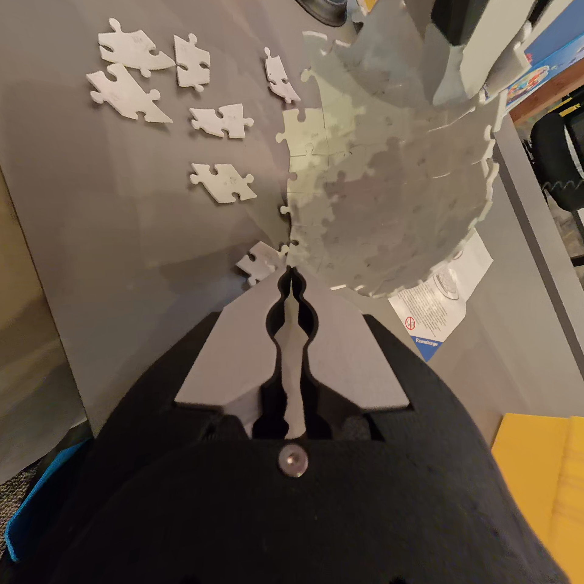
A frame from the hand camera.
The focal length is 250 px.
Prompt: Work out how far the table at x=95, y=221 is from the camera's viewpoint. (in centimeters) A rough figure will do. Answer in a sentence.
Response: The table at x=95, y=221 has a depth from the camera of 12 centimeters.

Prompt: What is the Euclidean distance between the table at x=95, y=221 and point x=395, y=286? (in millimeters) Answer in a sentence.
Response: The straight-line distance between the table at x=95, y=221 and point x=395, y=286 is 157 millimeters.

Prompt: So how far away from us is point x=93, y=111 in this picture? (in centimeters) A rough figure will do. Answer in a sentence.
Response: Seen from the camera, point x=93, y=111 lies at a depth of 13 centimeters.

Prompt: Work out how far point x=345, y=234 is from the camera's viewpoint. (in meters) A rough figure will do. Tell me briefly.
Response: Point x=345, y=234 sits 0.16 meters from the camera.

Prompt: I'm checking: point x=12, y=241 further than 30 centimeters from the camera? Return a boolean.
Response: False

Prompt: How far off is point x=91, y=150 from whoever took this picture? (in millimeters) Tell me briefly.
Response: Looking through the camera, point x=91, y=150 is about 130 millimeters away.

